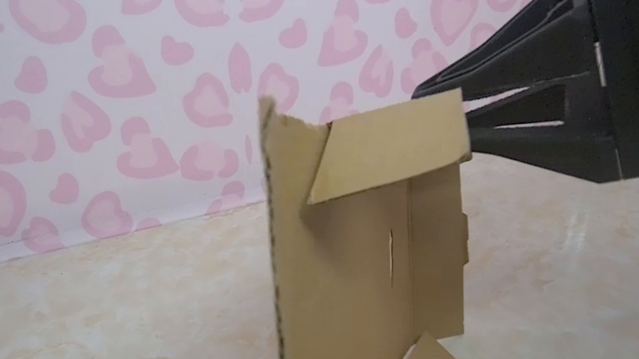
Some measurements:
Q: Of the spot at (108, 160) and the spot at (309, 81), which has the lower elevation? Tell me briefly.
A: The one that's lower is the spot at (108, 160).
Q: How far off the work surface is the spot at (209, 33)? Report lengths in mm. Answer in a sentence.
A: Relative to the work surface, the height of the spot at (209, 33) is 195 millimeters.
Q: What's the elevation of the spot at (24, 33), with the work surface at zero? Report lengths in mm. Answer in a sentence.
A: Measured up from the work surface, the spot at (24, 33) is at 217 millimeters.
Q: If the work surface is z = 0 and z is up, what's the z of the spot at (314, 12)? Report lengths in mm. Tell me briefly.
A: The spot at (314, 12) is 203 millimeters above the work surface.
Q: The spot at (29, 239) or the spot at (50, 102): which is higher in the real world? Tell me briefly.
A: The one that's higher is the spot at (50, 102).
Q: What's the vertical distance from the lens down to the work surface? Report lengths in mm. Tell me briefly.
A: The camera is 276 millimeters above the work surface.
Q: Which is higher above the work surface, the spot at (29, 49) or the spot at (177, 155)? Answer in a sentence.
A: Of the spot at (29, 49) and the spot at (177, 155), the spot at (29, 49) is higher.
